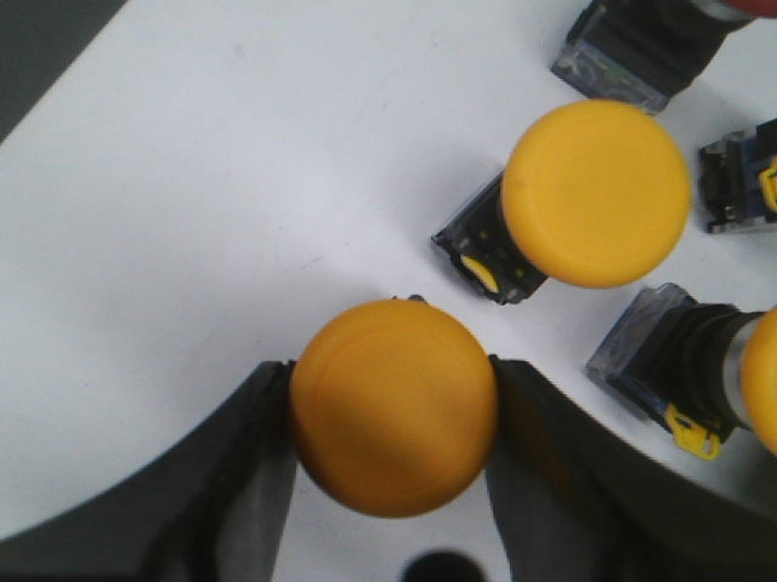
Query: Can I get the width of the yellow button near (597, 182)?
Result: Around 3.8 centimetres.
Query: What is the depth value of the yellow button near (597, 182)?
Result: Around 11.9 centimetres.
